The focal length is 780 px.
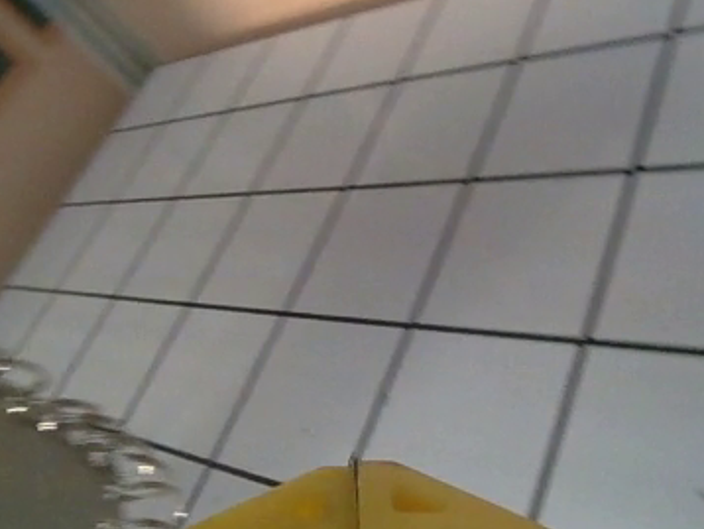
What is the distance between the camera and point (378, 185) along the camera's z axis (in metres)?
0.513

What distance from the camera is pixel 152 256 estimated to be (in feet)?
2.062

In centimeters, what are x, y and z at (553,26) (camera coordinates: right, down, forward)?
(13.2, -15.7, 50.4)

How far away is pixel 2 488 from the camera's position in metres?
0.166

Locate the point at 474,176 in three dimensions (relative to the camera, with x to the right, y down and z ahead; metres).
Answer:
(0.073, -0.053, 0.465)

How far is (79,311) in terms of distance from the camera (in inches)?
25.36

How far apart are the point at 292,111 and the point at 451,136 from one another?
0.184 metres

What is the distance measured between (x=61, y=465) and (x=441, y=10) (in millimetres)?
502

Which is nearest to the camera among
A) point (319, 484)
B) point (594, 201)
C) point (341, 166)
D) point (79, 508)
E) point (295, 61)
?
point (319, 484)

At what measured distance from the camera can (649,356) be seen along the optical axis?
335 mm

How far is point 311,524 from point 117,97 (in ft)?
2.961

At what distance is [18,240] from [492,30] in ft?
1.821

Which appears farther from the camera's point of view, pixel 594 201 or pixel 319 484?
pixel 594 201

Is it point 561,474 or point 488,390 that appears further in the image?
point 488,390

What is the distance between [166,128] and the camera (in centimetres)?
76.4

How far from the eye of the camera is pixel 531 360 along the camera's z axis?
0.368 m

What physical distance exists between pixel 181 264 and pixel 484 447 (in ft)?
1.044

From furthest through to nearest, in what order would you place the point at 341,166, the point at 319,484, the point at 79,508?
the point at 341,166, the point at 79,508, the point at 319,484

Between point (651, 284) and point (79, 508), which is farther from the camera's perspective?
point (651, 284)

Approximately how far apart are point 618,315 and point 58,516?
0.261 metres

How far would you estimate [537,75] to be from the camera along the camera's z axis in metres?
0.484

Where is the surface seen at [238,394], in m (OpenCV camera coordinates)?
(-0.068, 0.078, 0.472)

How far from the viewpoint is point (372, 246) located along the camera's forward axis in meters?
0.481
